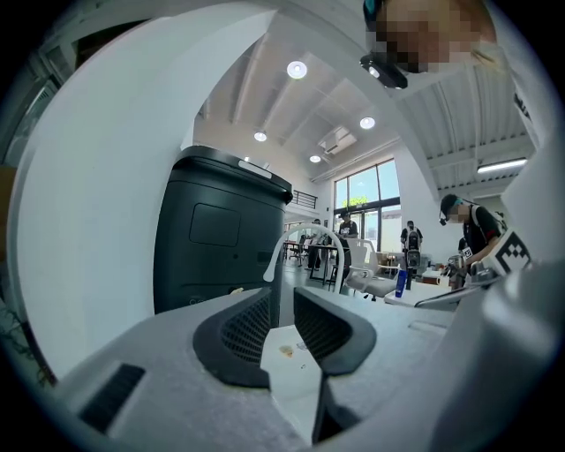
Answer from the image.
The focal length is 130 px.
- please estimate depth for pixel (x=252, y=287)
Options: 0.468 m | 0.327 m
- 0.468 m
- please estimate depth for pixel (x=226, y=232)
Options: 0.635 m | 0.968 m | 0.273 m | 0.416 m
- 0.416 m
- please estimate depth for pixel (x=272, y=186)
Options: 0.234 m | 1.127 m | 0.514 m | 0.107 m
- 0.514 m
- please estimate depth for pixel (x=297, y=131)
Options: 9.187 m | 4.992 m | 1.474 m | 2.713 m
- 4.992 m
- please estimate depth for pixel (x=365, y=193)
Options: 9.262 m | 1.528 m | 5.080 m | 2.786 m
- 5.080 m
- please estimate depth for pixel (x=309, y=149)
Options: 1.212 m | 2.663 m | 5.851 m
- 5.851 m
